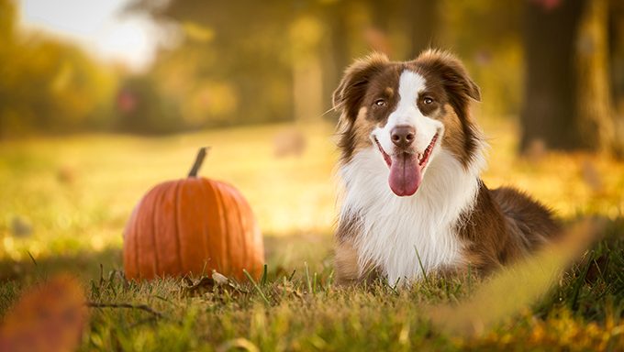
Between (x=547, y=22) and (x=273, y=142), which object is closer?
(x=547, y=22)

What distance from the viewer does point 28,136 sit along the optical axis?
2248 cm

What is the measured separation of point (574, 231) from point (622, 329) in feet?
6.41

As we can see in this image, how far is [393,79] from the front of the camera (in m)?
3.75

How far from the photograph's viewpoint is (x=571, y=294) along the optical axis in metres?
3.23

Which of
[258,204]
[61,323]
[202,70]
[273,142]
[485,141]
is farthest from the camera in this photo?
[202,70]

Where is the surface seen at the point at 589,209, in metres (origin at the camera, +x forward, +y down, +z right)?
(6.96, 0.34, 2.82)

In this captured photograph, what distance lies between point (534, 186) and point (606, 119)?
310 centimetres

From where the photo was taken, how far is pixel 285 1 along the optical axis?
53.5 feet

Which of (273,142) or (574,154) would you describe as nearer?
(574,154)

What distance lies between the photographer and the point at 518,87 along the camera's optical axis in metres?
35.7

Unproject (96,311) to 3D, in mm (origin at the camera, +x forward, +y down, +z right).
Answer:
(3117, 617, -981)

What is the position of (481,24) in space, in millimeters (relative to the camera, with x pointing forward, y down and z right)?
(22625, -5024, 5601)

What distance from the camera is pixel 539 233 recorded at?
4.41 m

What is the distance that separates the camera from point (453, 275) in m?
3.59

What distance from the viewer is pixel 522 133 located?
11.6 meters

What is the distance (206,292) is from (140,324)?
0.75m

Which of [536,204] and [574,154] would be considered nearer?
[536,204]

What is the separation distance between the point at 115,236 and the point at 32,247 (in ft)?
3.14

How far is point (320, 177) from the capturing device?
13.0 meters

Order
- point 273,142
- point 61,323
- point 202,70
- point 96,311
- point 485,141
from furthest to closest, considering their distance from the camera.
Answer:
point 202,70 > point 273,142 > point 485,141 > point 96,311 > point 61,323

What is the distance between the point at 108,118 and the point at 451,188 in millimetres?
33434

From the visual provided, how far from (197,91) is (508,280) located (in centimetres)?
3448
